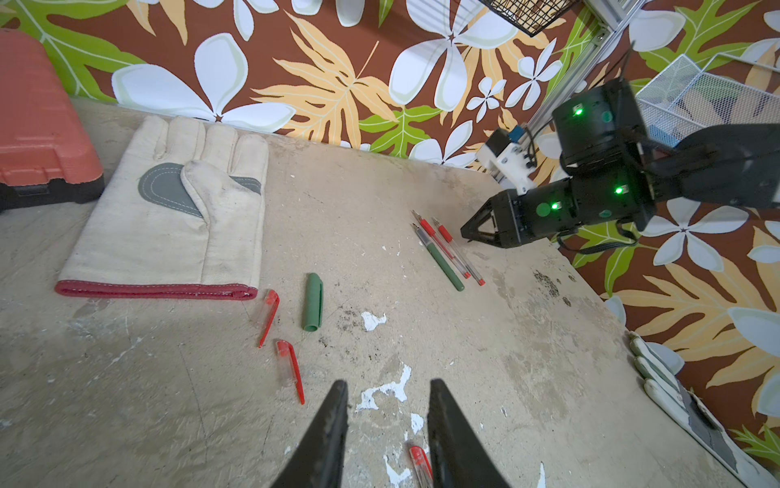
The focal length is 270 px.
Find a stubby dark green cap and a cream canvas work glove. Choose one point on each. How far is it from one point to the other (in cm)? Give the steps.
Stubby dark green cap: at (313, 302), depth ≈ 26.7 cm
Cream canvas work glove: at (169, 220), depth ≈ 25.7 cm
Offset across the image ≈ 15.2 cm
Depth offset = 26.7 − 25.7 = 1.0 cm
Distance = √(offset across the image² + depth offset²) = √(15.2² + 1.0²) = 15.2 cm
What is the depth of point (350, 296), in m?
0.304
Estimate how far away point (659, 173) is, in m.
0.233
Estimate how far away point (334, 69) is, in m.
0.447
